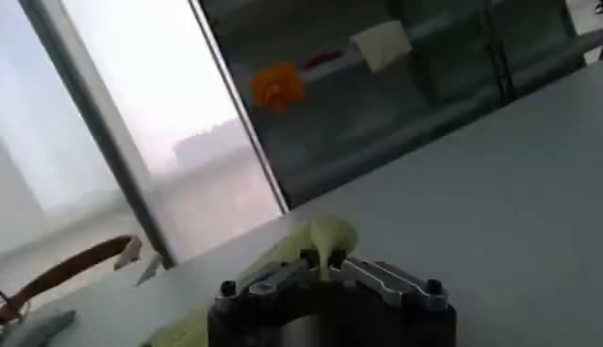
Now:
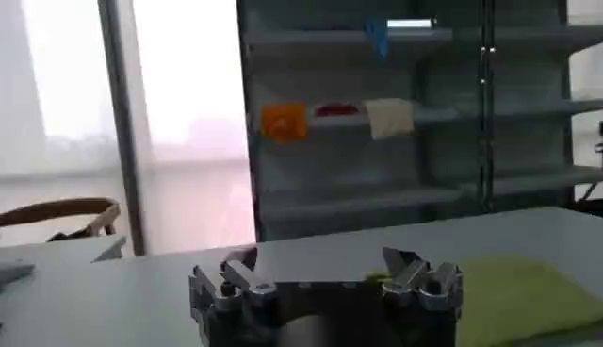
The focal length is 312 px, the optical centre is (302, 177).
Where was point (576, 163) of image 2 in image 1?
[579, 32]
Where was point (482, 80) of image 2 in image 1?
out of view
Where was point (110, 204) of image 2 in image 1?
[129, 239]
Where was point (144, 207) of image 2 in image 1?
[164, 232]
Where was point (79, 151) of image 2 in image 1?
[78, 198]
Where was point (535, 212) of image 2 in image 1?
[590, 68]
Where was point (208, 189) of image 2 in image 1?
[221, 190]
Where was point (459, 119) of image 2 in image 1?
[453, 22]
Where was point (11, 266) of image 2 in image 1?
[50, 318]
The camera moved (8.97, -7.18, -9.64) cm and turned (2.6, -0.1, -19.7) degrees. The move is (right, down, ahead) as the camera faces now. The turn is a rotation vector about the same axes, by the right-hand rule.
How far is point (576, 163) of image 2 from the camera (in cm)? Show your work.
In image 1: (579, 32)
Lens distortion: small
With the camera's turn undone = (579, 32) rotated by (-2.6, 0.1, 19.7) degrees = (606, 148)
Parallax in x = 606 − 576 = 30 px
Pixels from centre = 606 − 302 = 304 px
Depth = (focal length × move right − pixels from centre × move ahead) ÷ parallax = (312 × 8.97 − 304 × (-9.64)) ÷ 30 = (2798.64 − (-2930.56)) ÷ 30 = 5729.2 ÷ 30 = 191.0 cm
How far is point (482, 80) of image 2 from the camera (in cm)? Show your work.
In image 1: out of view, so can't triangulate
Estimated depth ≈ 122.7 cm
